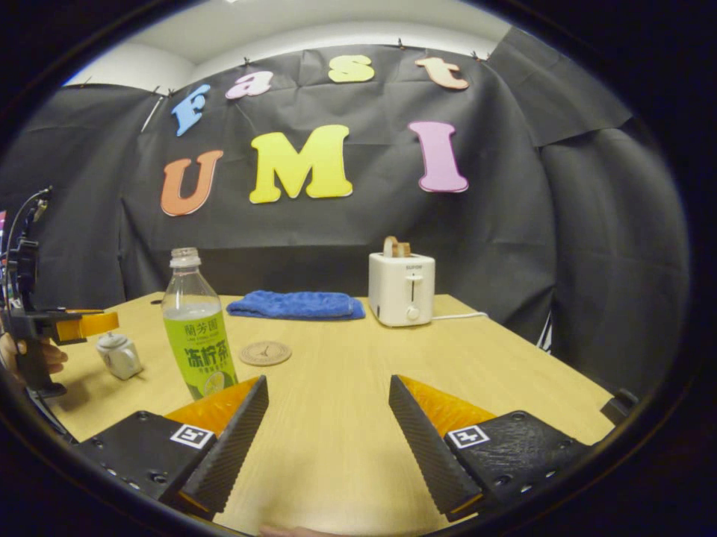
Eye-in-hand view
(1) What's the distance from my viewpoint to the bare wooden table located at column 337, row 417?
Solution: Maybe 0.22 meters.
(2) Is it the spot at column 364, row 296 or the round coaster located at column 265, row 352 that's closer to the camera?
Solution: The round coaster located at column 265, row 352, it seems.
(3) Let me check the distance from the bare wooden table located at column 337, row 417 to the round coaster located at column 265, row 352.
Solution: ~0.20 meters
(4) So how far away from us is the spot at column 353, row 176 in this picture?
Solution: Roughly 0.74 meters from the viewpoint.
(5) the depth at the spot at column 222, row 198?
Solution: The spot at column 222, row 198 sits about 0.77 meters away.
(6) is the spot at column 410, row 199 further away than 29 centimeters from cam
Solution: yes
